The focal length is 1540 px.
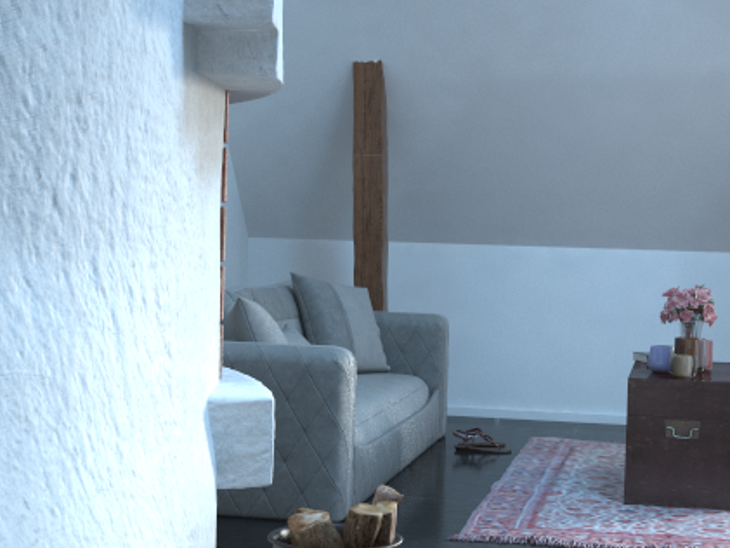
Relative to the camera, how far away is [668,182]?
7.93 meters

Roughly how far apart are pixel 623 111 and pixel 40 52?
5308mm

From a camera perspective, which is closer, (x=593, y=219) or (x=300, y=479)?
(x=300, y=479)

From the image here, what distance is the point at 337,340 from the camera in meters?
7.13

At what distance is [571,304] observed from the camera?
835 cm

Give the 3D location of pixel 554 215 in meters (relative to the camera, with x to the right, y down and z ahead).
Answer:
(1.01, -0.31, 8.21)

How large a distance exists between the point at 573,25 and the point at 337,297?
174 cm

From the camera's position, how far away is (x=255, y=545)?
5.00m

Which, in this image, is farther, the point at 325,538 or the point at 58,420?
the point at 325,538

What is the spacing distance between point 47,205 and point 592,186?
18.3ft

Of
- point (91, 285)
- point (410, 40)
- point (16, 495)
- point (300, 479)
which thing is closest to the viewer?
point (16, 495)

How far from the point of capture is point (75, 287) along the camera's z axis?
2793mm

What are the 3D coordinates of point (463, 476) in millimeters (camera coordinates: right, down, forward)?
(417, 852, 6474)

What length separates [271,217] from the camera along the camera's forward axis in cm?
859

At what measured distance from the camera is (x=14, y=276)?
2.67m

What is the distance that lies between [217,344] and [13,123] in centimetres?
113

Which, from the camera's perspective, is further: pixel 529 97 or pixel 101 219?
pixel 529 97

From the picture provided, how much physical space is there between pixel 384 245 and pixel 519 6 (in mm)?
1428

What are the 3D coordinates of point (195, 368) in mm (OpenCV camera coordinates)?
(-365, 203, 3316)

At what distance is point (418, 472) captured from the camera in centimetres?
654

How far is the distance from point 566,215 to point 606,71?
960mm

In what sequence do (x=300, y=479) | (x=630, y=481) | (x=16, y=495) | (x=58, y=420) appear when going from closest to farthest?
(x=16, y=495)
(x=58, y=420)
(x=300, y=479)
(x=630, y=481)

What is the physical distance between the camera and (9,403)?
2560 mm
